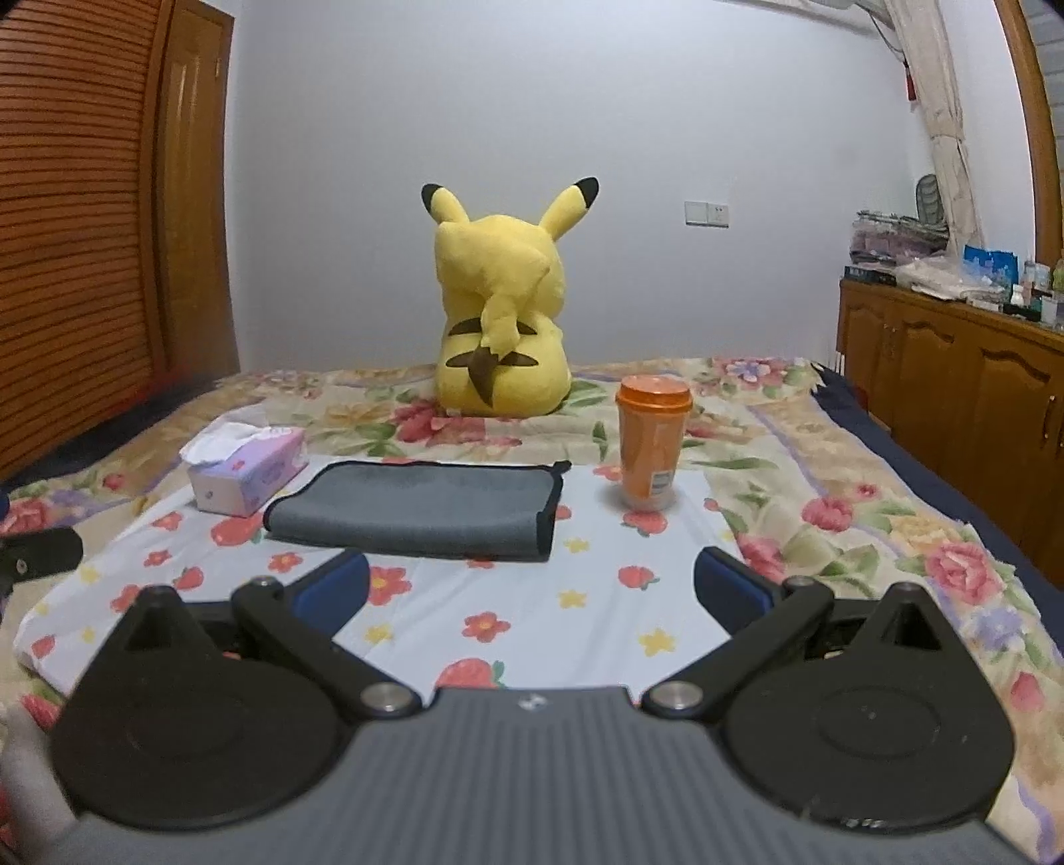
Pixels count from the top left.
**Question:** Does dragging the tissue box @ (238, 484) leftward take it away from the middle of the image?
**Answer:** Yes

**Question:** Judging sizes from this photo as if everything were the same distance away, would you underestimate or overestimate the size of the yellow plush toy relative to the orange cup?
**Answer:** Underestimate

**Question:** Would nudging the camera rightward bring the tissue box @ (238, 484) closer to the middle of the view?
**Answer:** No

**Question:** Pulled directly away from the camera, would the yellow plush toy lead the way ahead of the orange cup?
**Answer:** Yes

